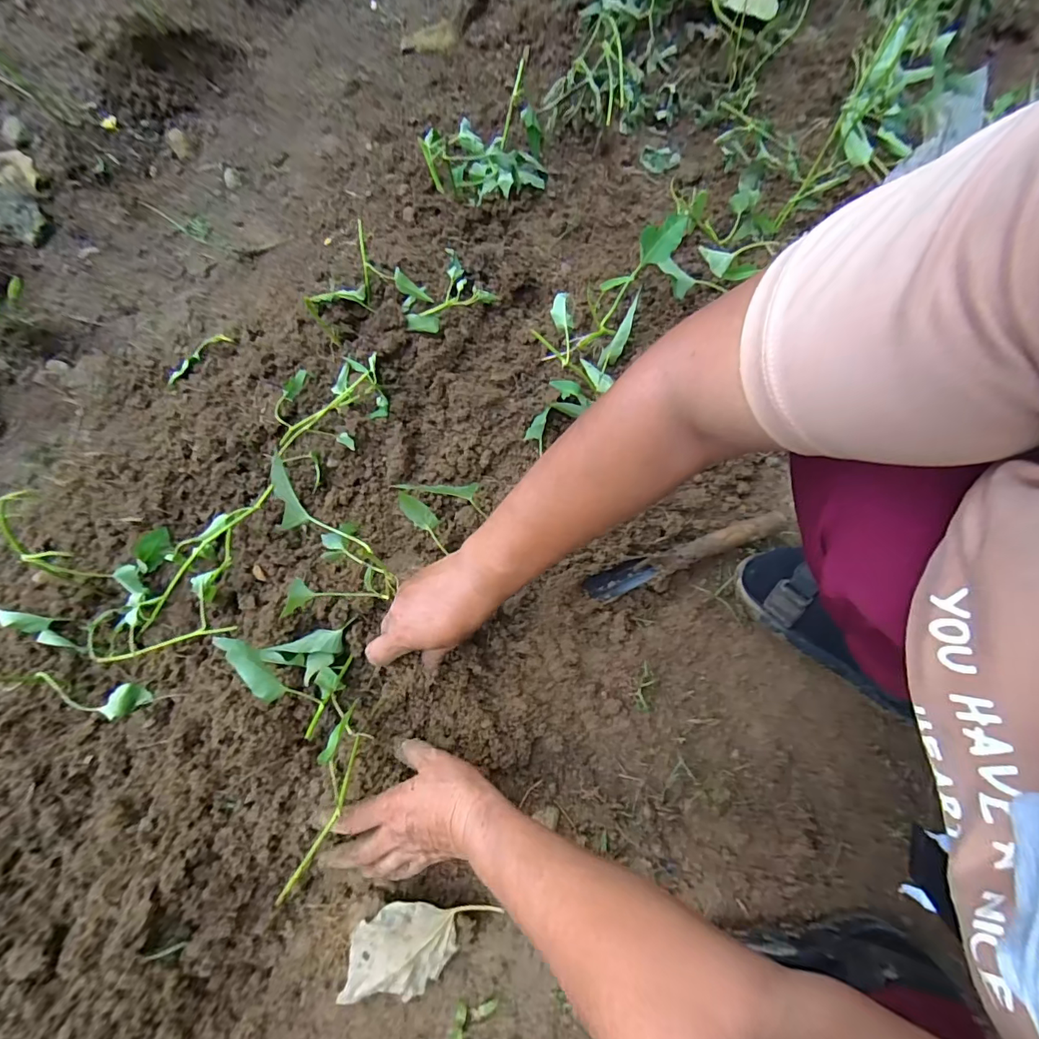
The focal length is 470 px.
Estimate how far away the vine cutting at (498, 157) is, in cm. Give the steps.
Edges: (525, 48), (545, 189)
True span ≈ 19.2 cm
Apparent span = √((545 - 525)² + (189 - 48)²) = 142 px
Depth = focal length · true span / apparent span = 470 · 19.2 / 142 = 63.5 cm
